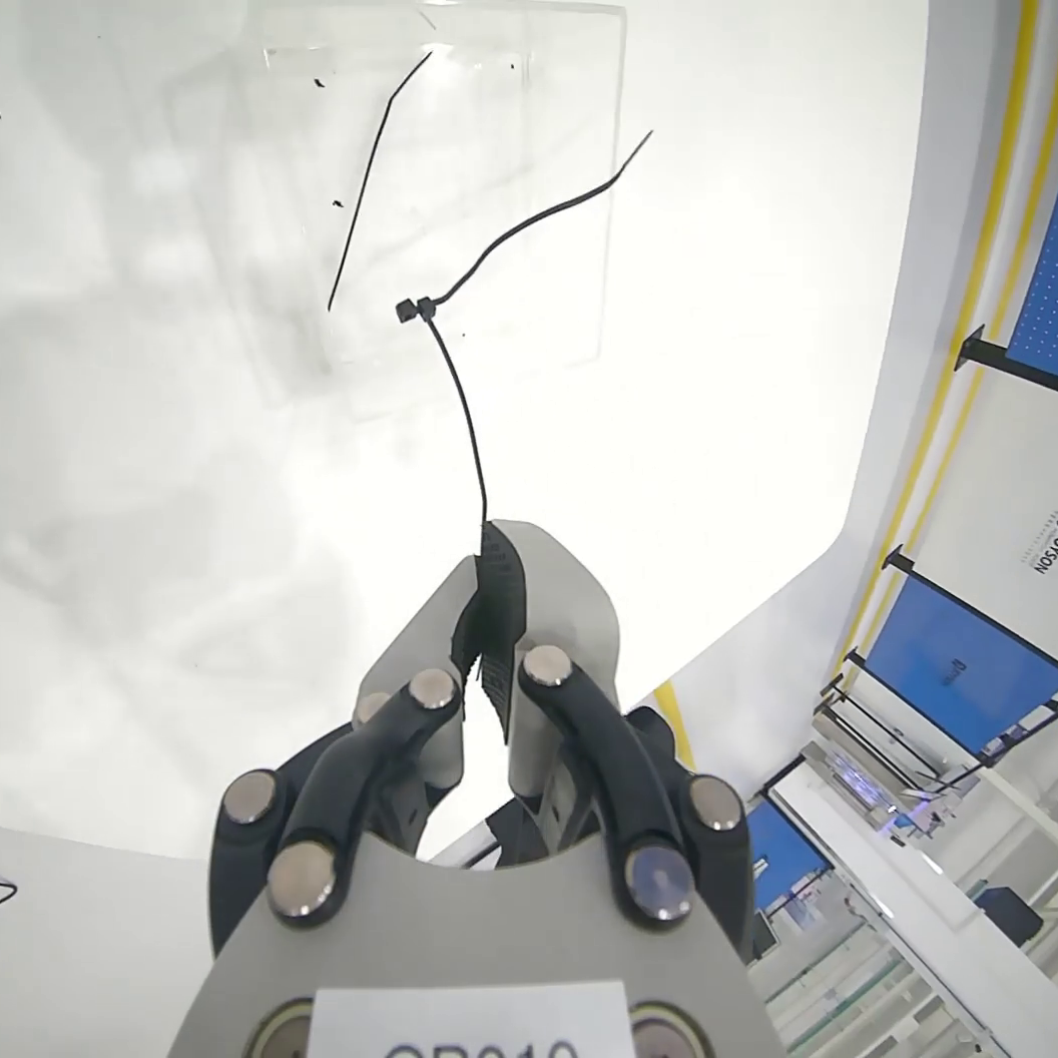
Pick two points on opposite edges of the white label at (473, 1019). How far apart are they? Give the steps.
Actual span ~ 3.2 cm
Edge pixels: (313, 1019), (628, 1019)
Span in pixels = 628 - 313 = 315 px
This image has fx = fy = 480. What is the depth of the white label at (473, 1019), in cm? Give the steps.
Depth = focal length * actual span / span in pixels = 480 * 3.2 / 315 = 4.9 cm
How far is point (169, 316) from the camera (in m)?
0.139
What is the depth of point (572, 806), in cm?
7.4
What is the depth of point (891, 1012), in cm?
343.0
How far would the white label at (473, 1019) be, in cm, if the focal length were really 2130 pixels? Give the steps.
Depth = focal length * actual span / span in pixels = 2130 * 3.2 / 315 = 21.6 cm
